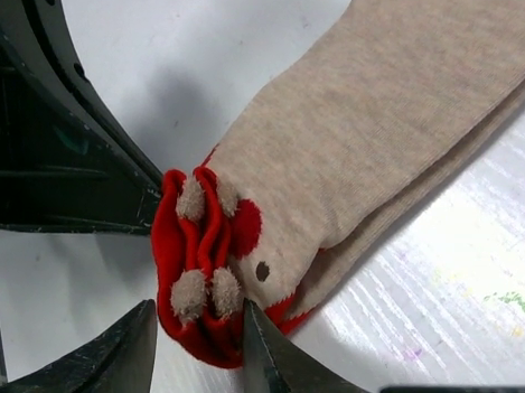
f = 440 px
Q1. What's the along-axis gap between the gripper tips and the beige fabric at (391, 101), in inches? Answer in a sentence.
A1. In the pointing direction, the distance still to close between the jaws and the beige fabric at (391, 101) is 2.2 inches.

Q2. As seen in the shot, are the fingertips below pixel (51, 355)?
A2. No.

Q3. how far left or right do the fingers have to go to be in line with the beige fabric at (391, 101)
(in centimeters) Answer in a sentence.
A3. The left-right offset of the beige fabric at (391, 101) with respect to the end effector is 6.6 centimeters to the right.

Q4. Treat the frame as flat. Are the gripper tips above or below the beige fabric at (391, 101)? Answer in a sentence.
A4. In the frame, the gripper tips are below the beige fabric at (391, 101).

